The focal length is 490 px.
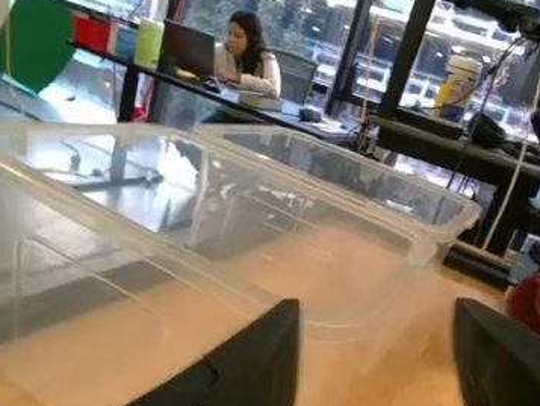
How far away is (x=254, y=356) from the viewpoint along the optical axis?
74 mm

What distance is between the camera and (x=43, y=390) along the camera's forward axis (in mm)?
306

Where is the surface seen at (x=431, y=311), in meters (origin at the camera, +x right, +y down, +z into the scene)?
(0.200, 0.133, 0.579)

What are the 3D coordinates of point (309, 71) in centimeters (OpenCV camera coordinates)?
(25.2, -80.7, 307.7)

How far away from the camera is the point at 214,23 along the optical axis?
3749 mm

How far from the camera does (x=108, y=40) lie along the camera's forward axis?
2.467 meters

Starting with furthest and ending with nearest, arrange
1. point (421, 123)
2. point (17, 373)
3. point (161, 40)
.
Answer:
point (161, 40) > point (421, 123) > point (17, 373)

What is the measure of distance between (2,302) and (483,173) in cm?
97.4

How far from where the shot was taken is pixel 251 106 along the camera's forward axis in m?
2.109

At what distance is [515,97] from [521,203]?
0.958 feet

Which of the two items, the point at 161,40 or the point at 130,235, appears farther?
the point at 161,40

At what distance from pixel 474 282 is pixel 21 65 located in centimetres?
421.8

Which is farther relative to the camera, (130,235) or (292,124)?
(292,124)

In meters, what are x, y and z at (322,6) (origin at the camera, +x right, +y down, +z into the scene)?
(0.380, -1.367, 3.485)

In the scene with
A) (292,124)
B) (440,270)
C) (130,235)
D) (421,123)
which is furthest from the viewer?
(292,124)

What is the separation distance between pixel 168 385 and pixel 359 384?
377 mm

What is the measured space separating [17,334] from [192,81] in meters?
2.151

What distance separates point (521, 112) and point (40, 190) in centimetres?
110.9

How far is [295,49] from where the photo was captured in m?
3.567

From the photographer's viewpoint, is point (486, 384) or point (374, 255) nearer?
point (486, 384)

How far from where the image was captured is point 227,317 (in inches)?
8.19

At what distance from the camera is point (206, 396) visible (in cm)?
6.2

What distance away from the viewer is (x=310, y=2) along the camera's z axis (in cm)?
350.6
